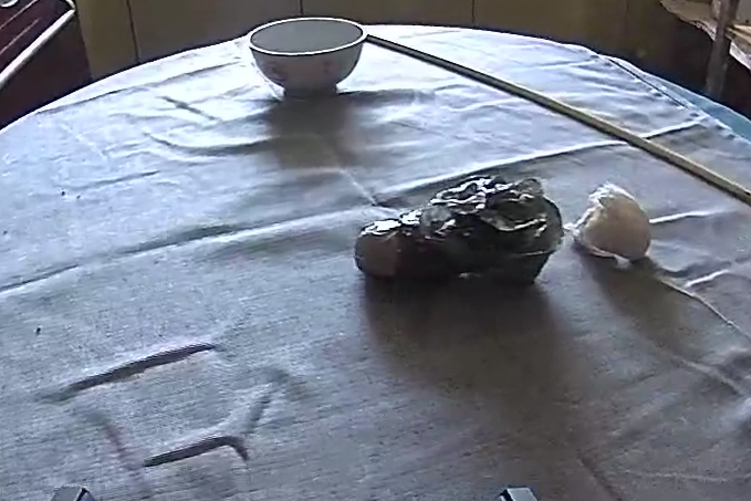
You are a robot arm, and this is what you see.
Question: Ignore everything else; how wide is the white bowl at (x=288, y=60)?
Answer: 9.9 centimeters

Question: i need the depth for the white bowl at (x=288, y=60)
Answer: 59.0 centimeters

